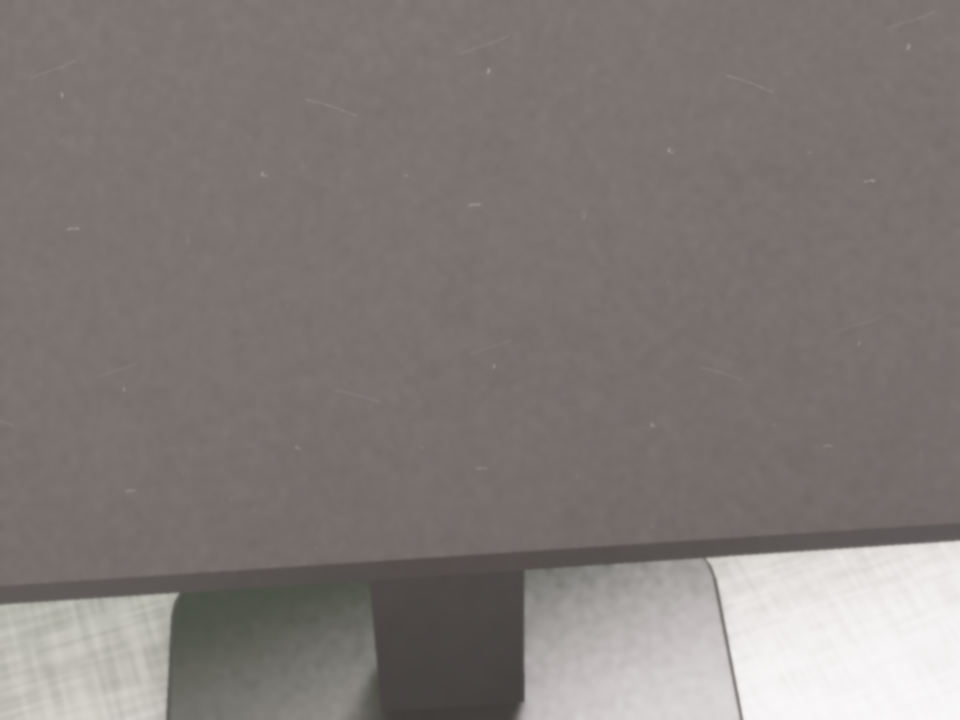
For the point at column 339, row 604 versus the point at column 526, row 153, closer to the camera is the point at column 526, row 153.
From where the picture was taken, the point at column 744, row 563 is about 83 centimetres away.
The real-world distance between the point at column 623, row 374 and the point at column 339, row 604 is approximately 22 centimetres.
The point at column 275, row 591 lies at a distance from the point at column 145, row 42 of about 33 centimetres.
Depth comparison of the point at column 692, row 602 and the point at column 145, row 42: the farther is the point at column 692, row 602.
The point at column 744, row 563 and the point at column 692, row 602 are 4 centimetres apart.
